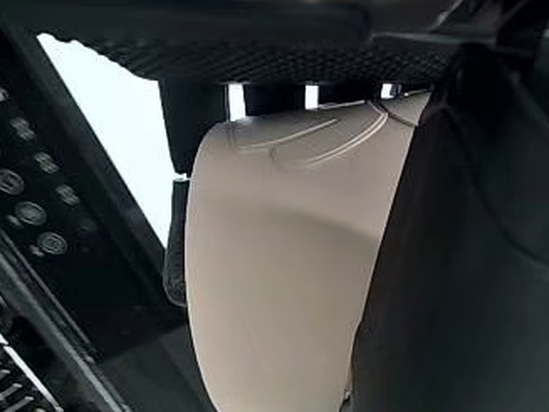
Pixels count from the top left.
The depth of the point at (378, 375) is 9.5 cm.
The range from the camera to the point at (187, 293) is 13.4 cm.
Measured point to point, the point at (99, 401) and the point at (455, 407) are 44.9 cm apart.
The real-world distance between the point at (378, 375) and the point at (81, 27) is approximately 7.5 cm.
Between the point at (99, 401) and the point at (442, 27), the one lying at greater depth is the point at (99, 401).
